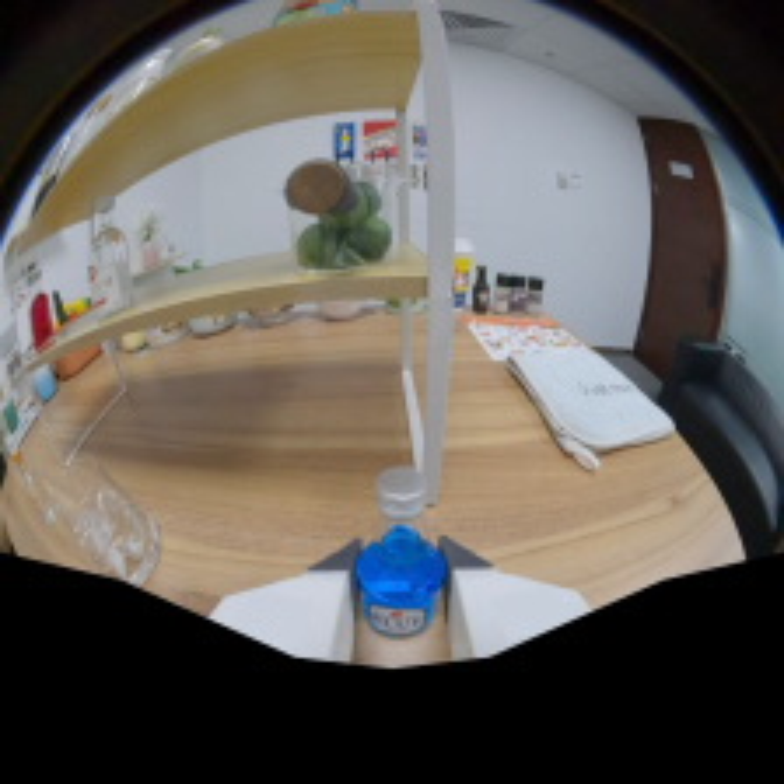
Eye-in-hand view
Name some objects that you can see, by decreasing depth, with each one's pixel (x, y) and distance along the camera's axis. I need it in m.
small dark bottle: [481, 295]; 0.571 m
yellow bottle: [463, 253]; 0.511 m
white zipper pouch: [589, 407]; 0.276 m
clear glass jar: [358, 225]; 0.127 m

